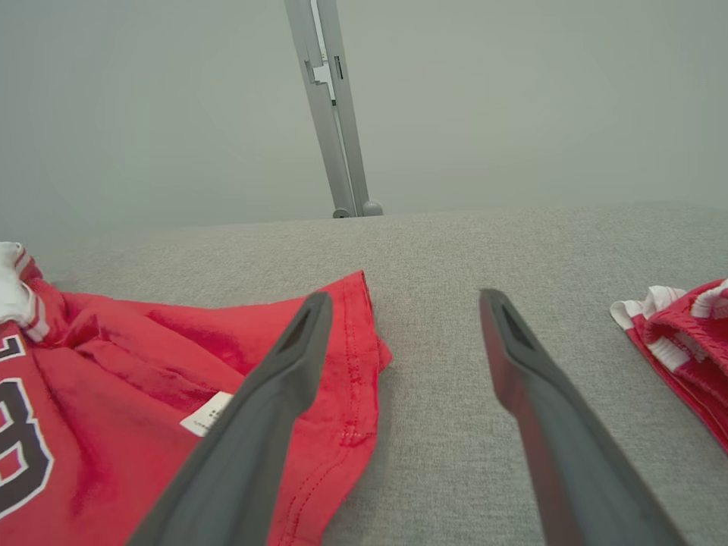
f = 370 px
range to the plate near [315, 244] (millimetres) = Can't see any plate.
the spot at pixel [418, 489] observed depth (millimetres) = 178
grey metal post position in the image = [325, 115]
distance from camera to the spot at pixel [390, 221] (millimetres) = 415
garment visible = Yes.
